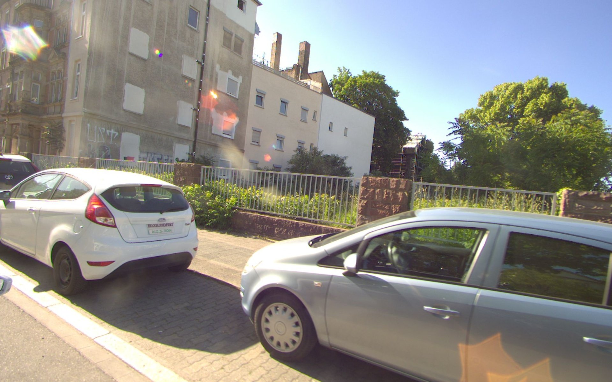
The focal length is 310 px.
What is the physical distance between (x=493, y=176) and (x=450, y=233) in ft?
52.5

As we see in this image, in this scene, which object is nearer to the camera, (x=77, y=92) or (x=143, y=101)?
(x=77, y=92)

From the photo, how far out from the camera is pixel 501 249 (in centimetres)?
213

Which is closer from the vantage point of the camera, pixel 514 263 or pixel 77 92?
pixel 514 263

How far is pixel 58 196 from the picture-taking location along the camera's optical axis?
13.5 ft

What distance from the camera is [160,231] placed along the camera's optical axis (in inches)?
159

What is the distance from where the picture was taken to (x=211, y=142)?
88.6 ft

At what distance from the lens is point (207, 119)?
2645 cm

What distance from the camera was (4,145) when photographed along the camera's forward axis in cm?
2669

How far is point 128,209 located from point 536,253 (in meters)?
4.04

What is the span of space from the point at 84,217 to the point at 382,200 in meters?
5.18

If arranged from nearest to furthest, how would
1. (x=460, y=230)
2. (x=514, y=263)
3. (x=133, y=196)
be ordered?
1. (x=514, y=263)
2. (x=460, y=230)
3. (x=133, y=196)

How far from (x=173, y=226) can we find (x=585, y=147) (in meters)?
14.7

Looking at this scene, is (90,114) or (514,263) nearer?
(514,263)

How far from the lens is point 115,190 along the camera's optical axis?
382 cm

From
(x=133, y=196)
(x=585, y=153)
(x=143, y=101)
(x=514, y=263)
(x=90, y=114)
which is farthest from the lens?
(x=143, y=101)

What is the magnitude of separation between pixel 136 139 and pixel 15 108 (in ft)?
32.2

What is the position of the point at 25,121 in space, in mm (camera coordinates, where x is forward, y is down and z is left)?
(22129, -5301, 19875)

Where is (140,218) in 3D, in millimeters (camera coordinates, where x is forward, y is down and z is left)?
(3829, 224, 2037)

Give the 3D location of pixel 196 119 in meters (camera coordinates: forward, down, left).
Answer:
(25.58, -6.30, 9.01)

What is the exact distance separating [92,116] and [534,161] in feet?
80.1

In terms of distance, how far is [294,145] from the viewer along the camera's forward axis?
34766 mm

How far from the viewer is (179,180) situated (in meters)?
10.0
